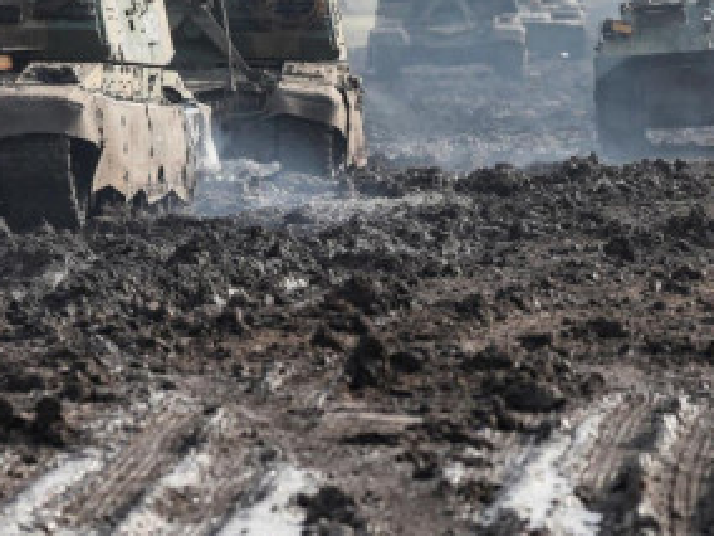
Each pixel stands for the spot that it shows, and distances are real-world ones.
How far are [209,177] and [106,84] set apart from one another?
300 centimetres

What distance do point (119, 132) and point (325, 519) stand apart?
29.4ft

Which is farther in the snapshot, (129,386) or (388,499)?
(129,386)

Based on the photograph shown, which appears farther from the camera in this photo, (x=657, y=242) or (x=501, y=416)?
(x=657, y=242)

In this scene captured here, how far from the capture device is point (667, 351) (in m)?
10.3

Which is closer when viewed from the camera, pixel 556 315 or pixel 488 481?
pixel 488 481

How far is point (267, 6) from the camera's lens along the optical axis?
67.4 ft

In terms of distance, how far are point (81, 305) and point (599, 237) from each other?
466 centimetres

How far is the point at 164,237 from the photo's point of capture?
14826 millimetres

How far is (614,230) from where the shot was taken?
15.4m

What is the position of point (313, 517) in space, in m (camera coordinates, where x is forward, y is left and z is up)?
(6.90, 0.13, -0.72)

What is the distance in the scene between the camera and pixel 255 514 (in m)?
6.97

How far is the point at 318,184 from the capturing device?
19674 mm

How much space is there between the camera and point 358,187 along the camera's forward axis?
19.9 m

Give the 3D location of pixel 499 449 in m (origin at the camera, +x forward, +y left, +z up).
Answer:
(8.06, -0.48, -0.61)

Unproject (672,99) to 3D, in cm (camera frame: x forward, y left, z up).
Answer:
(2419, -319, 170)

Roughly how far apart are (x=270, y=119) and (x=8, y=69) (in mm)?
4169

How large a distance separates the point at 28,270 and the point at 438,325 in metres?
3.16

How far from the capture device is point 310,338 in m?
10.6

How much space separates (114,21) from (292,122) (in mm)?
3242

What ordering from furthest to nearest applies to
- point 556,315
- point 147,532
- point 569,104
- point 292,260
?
point 569,104, point 292,260, point 556,315, point 147,532

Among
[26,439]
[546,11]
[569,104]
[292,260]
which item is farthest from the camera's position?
[546,11]

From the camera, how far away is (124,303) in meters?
11.6
